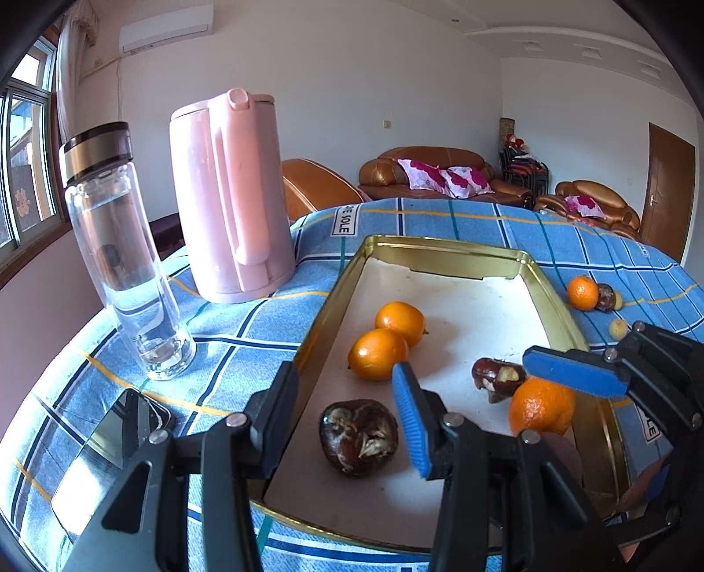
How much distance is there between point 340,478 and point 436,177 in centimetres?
255.0

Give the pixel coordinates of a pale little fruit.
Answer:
(618, 328)

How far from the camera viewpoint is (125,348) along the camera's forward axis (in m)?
0.209

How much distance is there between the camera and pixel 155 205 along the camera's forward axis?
172.4 centimetres

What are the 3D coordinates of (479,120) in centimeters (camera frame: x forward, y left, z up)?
(289.9, -197.0, 262.0)

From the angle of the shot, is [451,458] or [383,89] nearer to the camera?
[451,458]

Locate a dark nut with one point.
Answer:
(606,297)

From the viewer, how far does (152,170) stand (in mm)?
1575

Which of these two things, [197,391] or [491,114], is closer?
[197,391]

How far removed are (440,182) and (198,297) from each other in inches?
95.24

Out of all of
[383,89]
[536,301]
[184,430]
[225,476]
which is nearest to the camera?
[225,476]

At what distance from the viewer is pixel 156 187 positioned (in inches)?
65.32

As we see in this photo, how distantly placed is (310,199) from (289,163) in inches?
12.90

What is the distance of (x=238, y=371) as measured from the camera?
8.06 inches

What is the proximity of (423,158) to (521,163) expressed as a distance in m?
1.770

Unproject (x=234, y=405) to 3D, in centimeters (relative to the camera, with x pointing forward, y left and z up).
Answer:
(17.5, 8.1, -7.7)

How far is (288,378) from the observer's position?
10.3 cm

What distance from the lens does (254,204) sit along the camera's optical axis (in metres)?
0.200

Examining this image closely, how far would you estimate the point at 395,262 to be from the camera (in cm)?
31.7

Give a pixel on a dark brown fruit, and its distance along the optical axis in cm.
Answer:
(359,438), 11.6 cm
